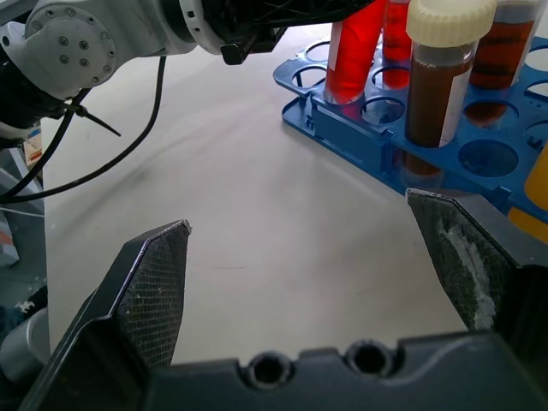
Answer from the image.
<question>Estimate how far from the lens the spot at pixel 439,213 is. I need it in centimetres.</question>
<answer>8.4</answer>
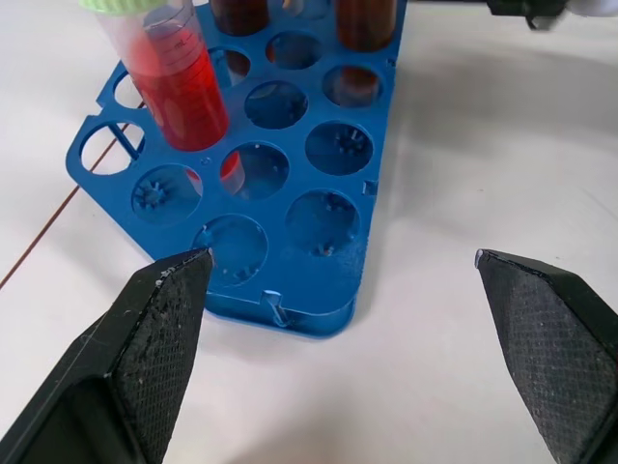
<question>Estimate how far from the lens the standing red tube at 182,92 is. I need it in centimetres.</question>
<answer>13.1</answer>
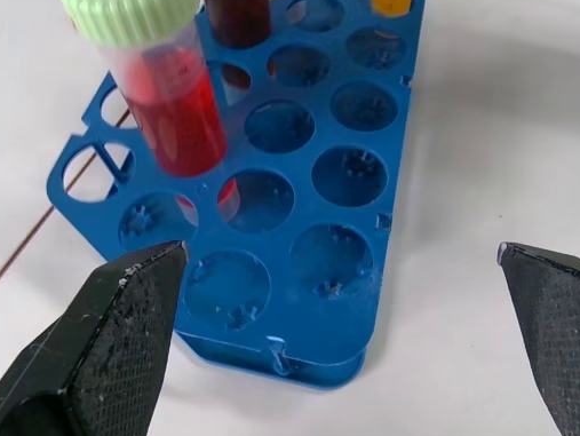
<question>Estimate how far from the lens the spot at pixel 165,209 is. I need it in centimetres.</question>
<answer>19.0</answer>
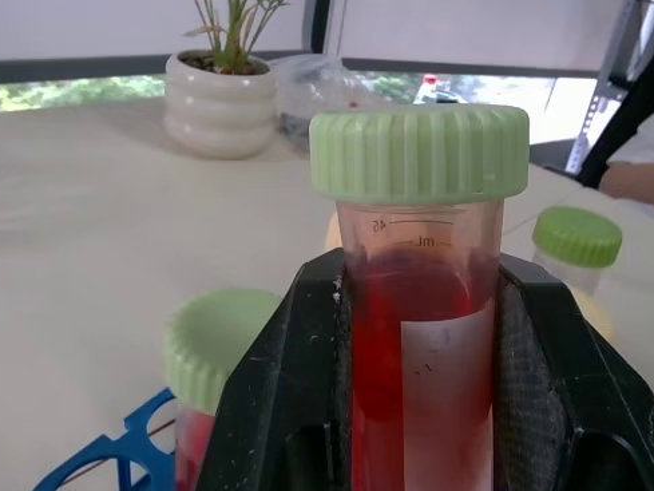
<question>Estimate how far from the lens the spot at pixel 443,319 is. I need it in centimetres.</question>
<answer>7.9</answer>
